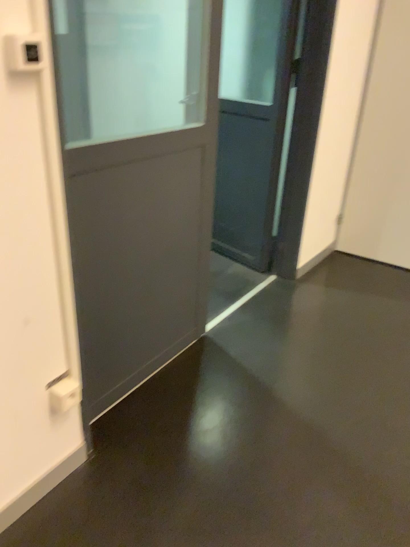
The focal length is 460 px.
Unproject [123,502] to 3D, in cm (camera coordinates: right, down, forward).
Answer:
(-26, 73, 144)

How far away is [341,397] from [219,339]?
645mm

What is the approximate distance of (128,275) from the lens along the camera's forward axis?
66.5 inches

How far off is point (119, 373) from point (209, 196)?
0.83 meters

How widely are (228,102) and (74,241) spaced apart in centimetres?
183

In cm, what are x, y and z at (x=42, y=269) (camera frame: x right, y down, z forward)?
(-44, -1, 122)

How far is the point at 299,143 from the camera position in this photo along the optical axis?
8.66 ft

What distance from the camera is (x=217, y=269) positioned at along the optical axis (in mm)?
2967

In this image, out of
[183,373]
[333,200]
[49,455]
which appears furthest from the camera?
[333,200]

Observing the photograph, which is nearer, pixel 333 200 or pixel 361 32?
pixel 361 32

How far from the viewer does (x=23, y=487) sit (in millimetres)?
1375

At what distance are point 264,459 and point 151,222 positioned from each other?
37.5 inches

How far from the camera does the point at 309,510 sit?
56.7 inches

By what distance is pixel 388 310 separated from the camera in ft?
8.63

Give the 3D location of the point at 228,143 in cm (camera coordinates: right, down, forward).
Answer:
(14, -82, 292)

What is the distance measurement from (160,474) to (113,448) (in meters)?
0.21

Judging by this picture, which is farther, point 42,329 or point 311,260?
point 311,260

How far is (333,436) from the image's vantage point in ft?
5.73

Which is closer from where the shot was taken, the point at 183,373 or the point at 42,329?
the point at 42,329

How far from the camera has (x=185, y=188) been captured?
1.83m

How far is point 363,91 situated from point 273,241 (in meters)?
1.09

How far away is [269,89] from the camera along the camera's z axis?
9.18ft

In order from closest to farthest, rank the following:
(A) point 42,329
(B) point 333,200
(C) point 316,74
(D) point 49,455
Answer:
(A) point 42,329
(D) point 49,455
(C) point 316,74
(B) point 333,200
